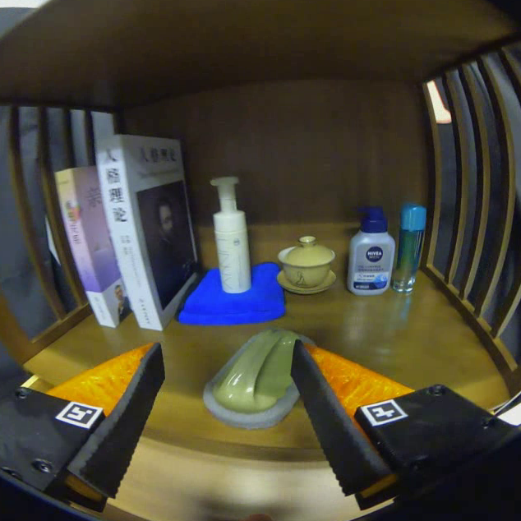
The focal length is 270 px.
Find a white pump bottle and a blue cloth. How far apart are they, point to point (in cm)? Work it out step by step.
White pump bottle: at (230, 221), depth ≈ 34.6 cm
Blue cloth: at (212, 307), depth ≈ 32.8 cm
Offset in the image plane ≈ 12.7 cm
Depth offset = 34.6 - 32.8 = 1.8 cm
Distance = √(offset in the image plane² + depth offset²) = √(12.7² + 1.8²) = 12.8 cm
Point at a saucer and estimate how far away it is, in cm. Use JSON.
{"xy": [321, 287], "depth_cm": 35.9}
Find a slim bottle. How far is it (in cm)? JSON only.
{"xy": [412, 213], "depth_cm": 28.8}
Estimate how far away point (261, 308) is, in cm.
31.9
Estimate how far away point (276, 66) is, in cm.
28.8
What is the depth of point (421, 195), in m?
0.354
